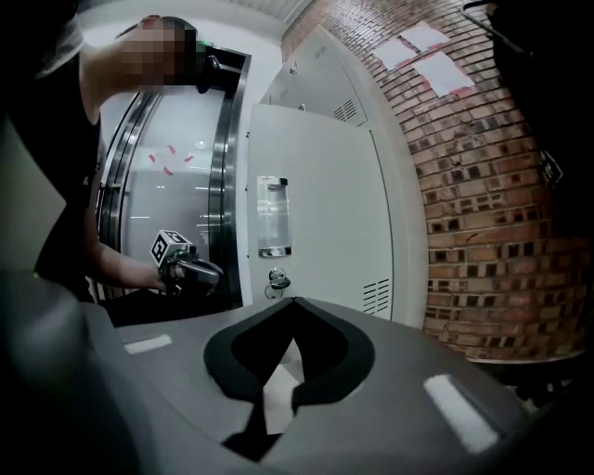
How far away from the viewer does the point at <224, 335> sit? about 5.5 centimeters
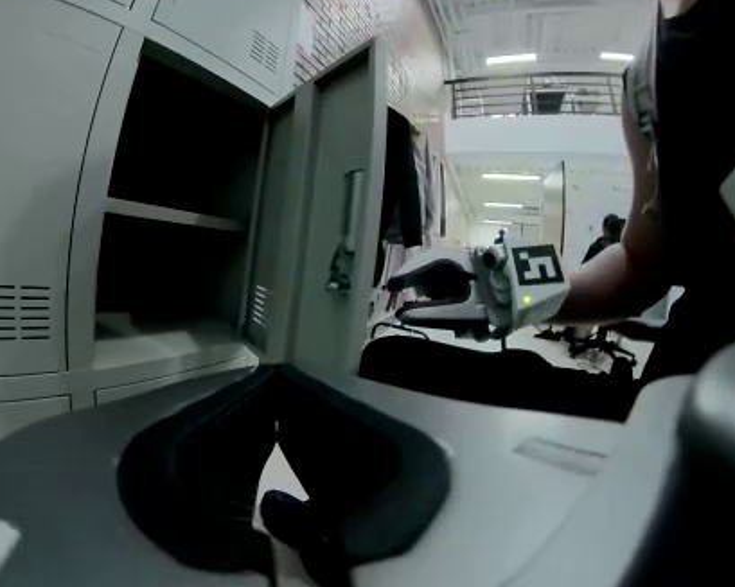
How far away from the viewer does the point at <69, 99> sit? about 11.9 centimeters
